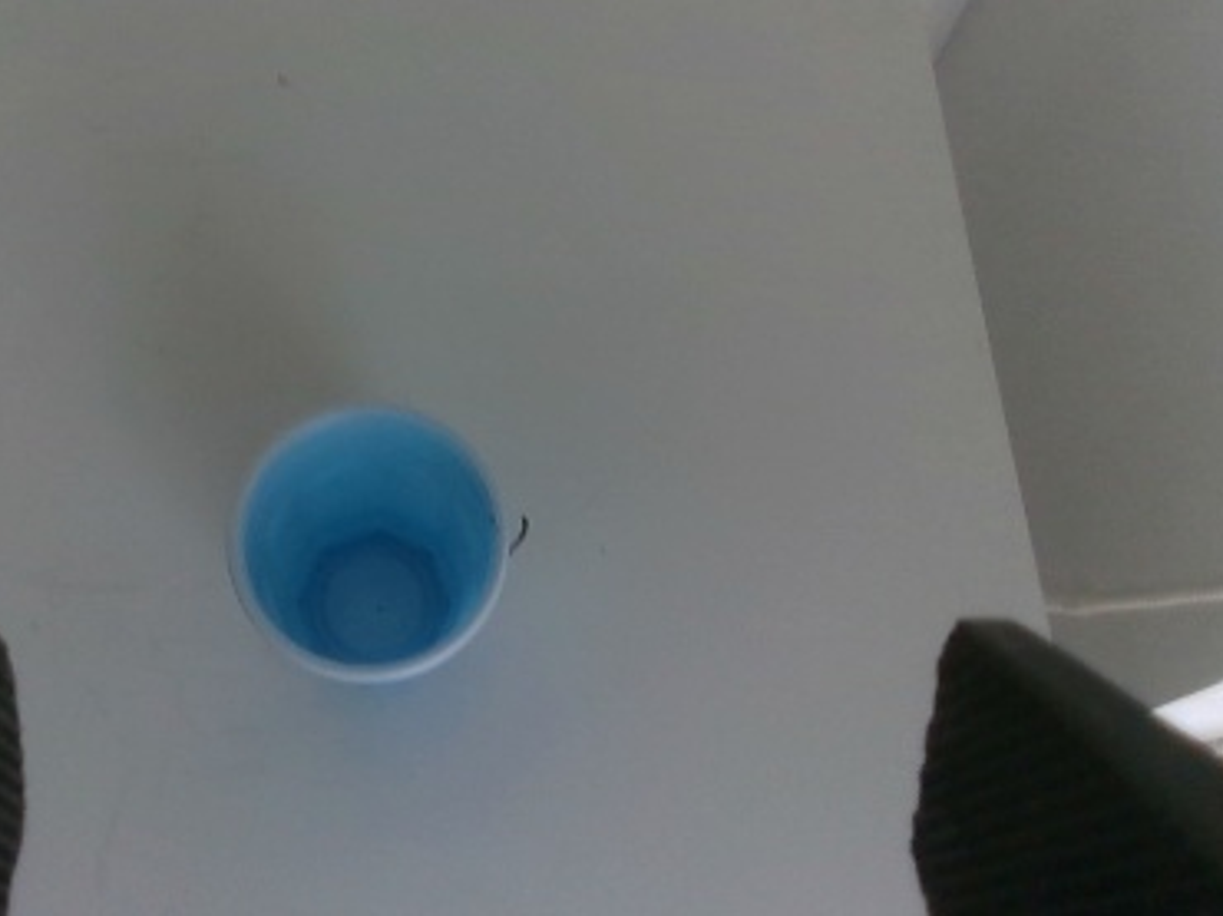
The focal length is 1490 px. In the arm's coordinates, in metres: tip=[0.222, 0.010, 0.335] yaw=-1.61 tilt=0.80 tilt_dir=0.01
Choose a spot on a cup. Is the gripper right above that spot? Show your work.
Cup: pixel (375, 540)
Spot straight below the gripper: below the image
Gap right in the image ≈ -0.029 m
Gap up in the image ≈ 0.111 m
Image right, in the arm's axes = (cos(yaw), sin(yaw)) = (cos(-1.61), sin(-1.61)) = (-0.039, -0.999)
Image up, in the arm's axes = (-sin(yaw), cos(yaw)) = (0.999, -0.039)
Move = gap right × image right + gap up × image up = -0.029 × (-0.039, -0.999) + 0.111 × (0.999, -0.039) = (0.112, 0.025) m
Goal = tip + move = (0.222, 0.010) + (0.112, 0.025) = (0.334, 0.035) m
Distance to move = √(0.112² + 0.025²) = 0.115 m
Lined up (within 0.02 m)? 0.115 ≥ 0.02, so no
